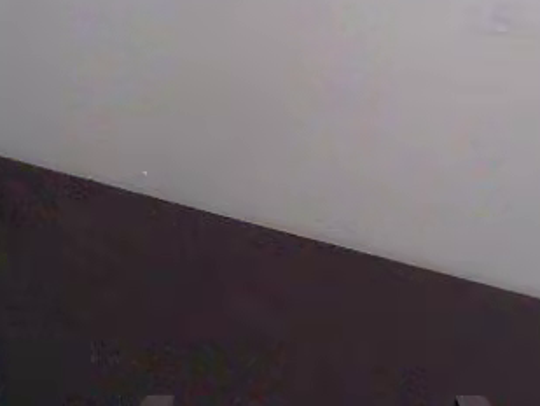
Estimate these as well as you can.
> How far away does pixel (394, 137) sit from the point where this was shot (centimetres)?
It's 38.1 centimeters away.
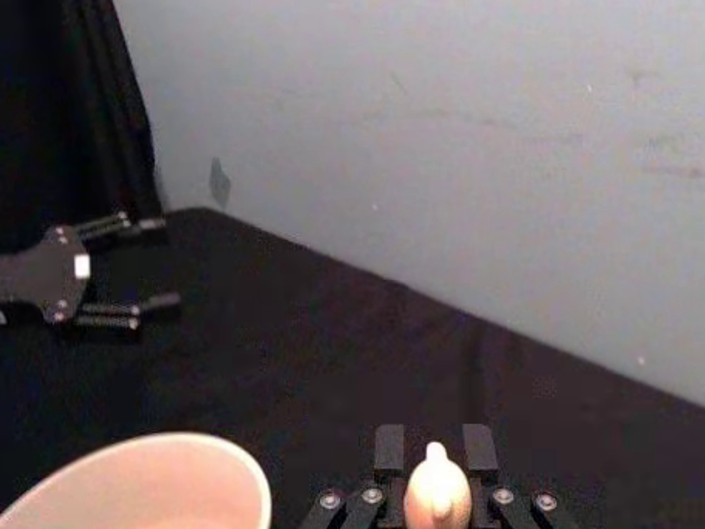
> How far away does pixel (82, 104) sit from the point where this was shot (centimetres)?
It's 95.5 centimeters away.
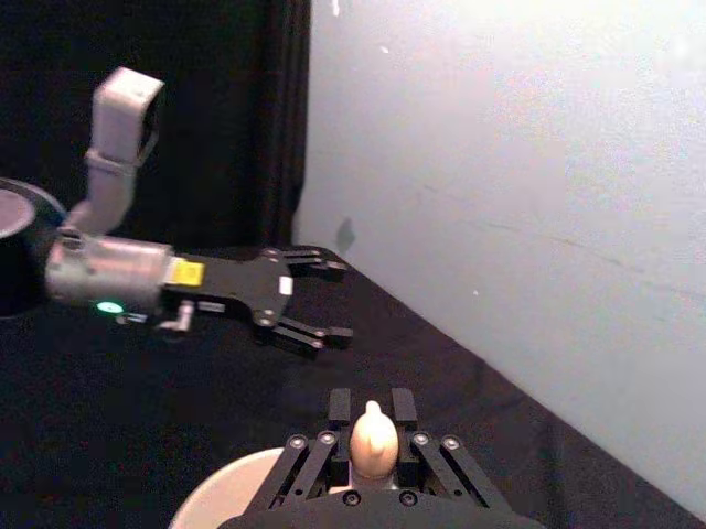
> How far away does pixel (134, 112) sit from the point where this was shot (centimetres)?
It's 23.2 centimeters away.
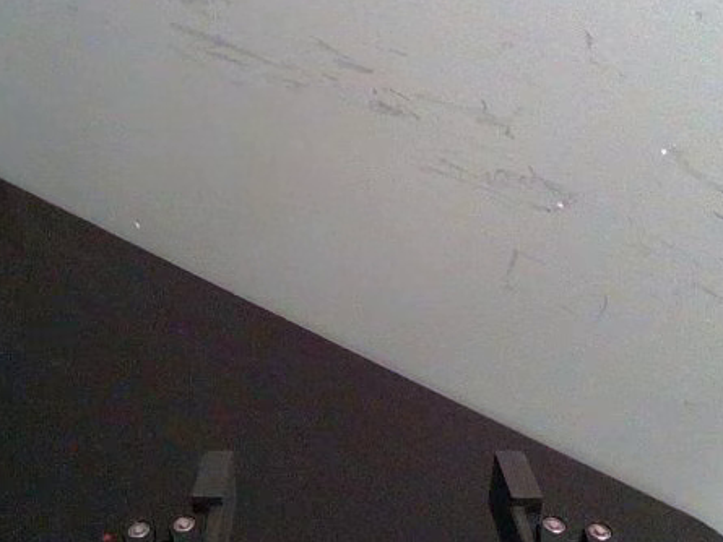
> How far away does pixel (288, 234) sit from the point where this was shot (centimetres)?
It's 44.2 centimeters away.
